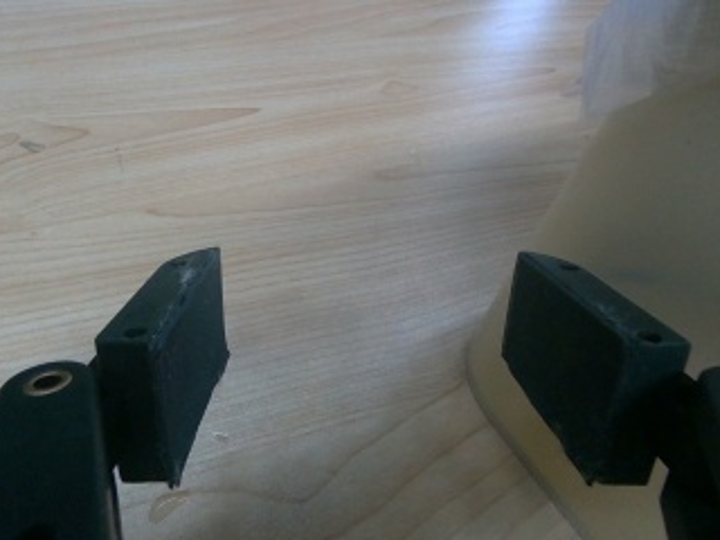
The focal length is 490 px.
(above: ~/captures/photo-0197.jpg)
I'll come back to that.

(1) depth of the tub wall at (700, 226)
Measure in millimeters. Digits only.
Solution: 88
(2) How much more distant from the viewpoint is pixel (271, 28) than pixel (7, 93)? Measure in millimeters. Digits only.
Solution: 67
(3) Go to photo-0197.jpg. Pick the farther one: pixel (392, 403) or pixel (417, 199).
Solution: pixel (417, 199)
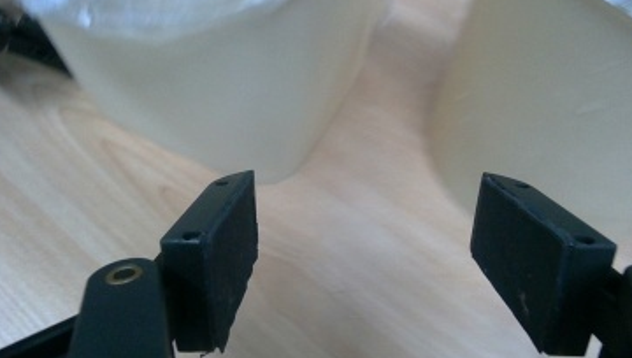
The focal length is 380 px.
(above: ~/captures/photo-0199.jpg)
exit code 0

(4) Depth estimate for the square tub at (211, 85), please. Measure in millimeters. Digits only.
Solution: 159
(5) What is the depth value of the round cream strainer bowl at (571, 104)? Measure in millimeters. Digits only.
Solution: 140
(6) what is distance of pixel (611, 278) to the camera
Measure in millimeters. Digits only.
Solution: 68
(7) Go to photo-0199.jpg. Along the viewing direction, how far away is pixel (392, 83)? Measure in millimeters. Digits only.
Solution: 270
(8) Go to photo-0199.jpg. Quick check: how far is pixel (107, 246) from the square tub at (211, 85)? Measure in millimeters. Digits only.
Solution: 96
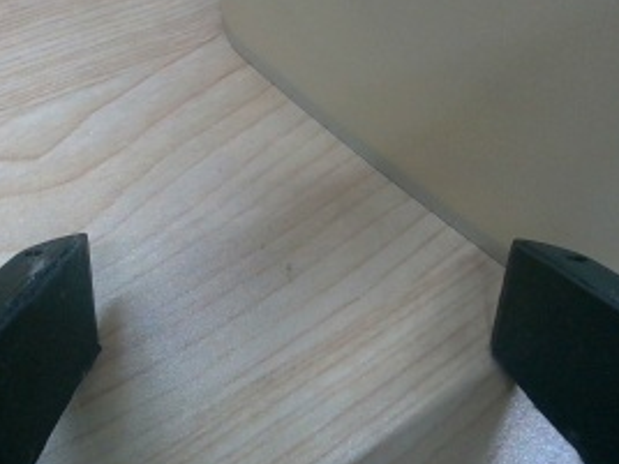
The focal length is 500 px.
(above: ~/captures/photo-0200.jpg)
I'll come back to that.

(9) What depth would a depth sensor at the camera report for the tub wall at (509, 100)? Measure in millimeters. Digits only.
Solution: 92
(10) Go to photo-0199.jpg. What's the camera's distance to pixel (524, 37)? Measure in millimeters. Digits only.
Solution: 144
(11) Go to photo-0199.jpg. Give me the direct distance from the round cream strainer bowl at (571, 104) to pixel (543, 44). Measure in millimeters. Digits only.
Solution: 25
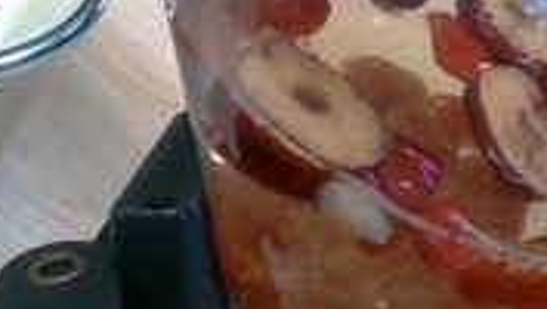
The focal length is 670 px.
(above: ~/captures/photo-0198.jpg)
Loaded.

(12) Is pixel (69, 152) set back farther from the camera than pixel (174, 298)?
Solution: yes
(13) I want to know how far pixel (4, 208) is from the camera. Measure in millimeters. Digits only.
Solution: 246
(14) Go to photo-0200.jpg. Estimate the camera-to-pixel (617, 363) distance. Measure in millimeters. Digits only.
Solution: 70
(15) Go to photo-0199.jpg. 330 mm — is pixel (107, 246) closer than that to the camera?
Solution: yes
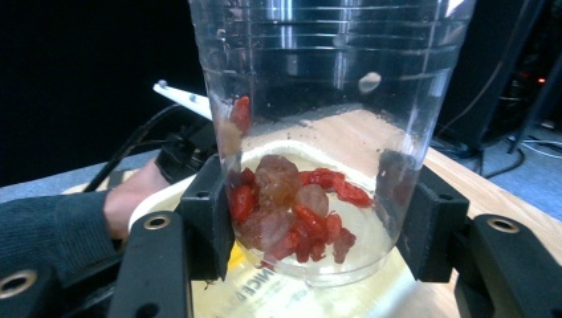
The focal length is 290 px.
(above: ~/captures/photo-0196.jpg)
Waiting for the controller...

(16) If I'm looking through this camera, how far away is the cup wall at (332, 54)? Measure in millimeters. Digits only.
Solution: 51
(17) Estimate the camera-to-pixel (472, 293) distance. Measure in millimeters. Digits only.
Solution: 65
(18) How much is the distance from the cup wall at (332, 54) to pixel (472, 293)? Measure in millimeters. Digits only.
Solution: 62
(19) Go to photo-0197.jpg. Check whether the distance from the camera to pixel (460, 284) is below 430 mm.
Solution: yes
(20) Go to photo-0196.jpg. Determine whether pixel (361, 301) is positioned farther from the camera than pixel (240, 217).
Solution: yes
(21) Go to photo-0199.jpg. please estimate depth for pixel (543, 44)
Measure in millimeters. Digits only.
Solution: 137
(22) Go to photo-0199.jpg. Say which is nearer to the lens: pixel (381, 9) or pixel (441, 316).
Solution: pixel (441, 316)
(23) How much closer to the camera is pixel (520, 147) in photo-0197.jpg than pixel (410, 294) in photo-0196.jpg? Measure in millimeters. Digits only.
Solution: 62
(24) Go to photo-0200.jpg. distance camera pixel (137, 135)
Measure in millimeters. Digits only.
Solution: 121
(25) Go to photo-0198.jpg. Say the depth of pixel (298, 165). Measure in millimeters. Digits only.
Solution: 67
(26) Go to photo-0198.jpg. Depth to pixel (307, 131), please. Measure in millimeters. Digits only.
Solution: 65
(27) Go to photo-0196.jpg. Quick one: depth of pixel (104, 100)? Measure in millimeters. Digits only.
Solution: 1051
